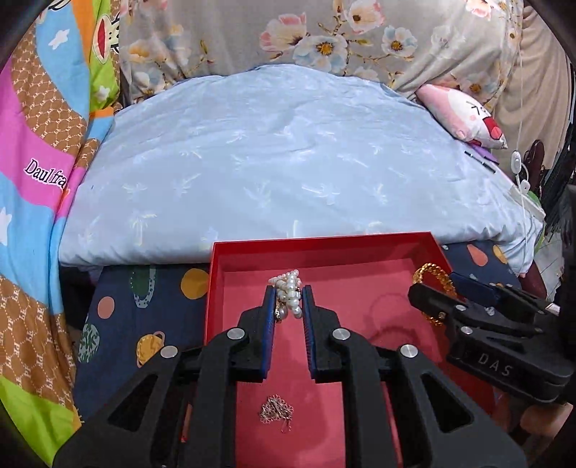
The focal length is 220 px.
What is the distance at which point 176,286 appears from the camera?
8.30 inches

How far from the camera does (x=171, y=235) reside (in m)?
0.210

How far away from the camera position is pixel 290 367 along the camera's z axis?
168 mm

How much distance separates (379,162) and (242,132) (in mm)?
252

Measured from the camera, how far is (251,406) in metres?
0.141

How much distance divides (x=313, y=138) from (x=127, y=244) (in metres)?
0.338

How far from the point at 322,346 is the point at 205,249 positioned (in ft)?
0.558

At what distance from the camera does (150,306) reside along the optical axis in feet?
0.634

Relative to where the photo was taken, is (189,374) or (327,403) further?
(327,403)

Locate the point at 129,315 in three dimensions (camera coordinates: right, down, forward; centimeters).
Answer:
(-17.2, 8.8, 18.2)

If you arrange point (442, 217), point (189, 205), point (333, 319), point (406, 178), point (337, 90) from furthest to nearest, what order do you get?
point (337, 90), point (406, 178), point (442, 217), point (189, 205), point (333, 319)

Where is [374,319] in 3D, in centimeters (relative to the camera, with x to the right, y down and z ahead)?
(8.7, 8.6, 20.1)

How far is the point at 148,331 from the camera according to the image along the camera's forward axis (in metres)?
0.175

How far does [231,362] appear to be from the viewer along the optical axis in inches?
2.45

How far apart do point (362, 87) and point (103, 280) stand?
97.8 cm

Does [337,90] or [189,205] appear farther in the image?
[337,90]

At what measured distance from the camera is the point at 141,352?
15.9cm

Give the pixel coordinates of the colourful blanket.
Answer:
(40, 169)
